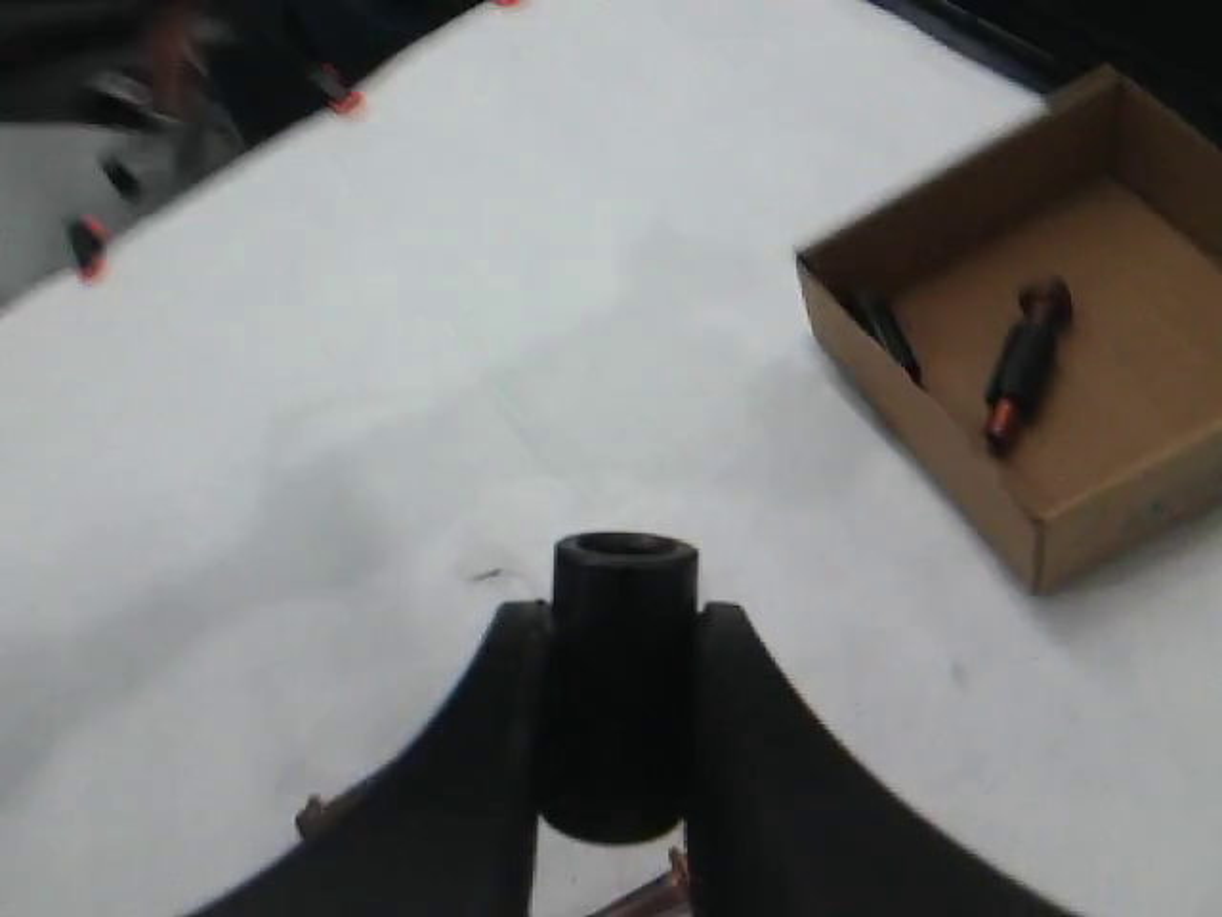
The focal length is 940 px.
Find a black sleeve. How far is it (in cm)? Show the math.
Position in the image: (623, 736)
Edges: (611, 845), (622, 534)
Size in pixels = sqrt((622 - 611)^2 + (845 - 534)^2) = 311 px
True size ≈ 3.7 cm
Depth = focal length * true size / size in pixels = 940 * 3.7 / 311 = 11.2 cm
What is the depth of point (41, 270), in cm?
59.7
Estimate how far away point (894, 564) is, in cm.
33.5
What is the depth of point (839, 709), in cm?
31.5
